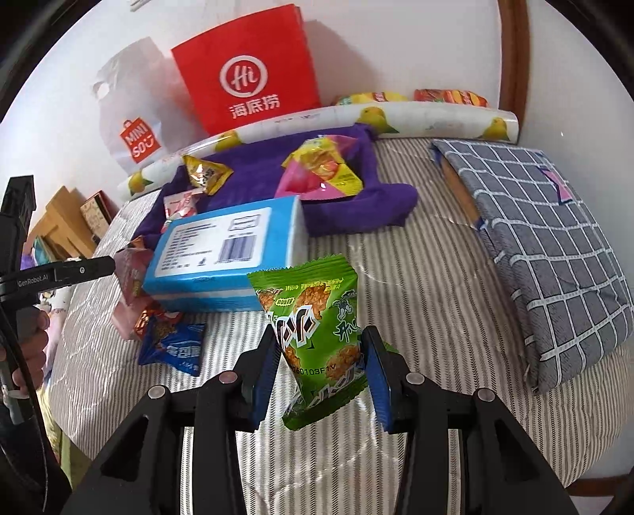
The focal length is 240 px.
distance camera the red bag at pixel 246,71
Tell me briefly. About 29.6 centimeters from the camera.
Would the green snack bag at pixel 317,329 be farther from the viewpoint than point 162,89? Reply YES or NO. NO.
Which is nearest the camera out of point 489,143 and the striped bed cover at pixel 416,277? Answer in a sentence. The striped bed cover at pixel 416,277 is closest.
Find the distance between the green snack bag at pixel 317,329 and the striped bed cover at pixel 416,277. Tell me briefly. ~14.9 centimeters
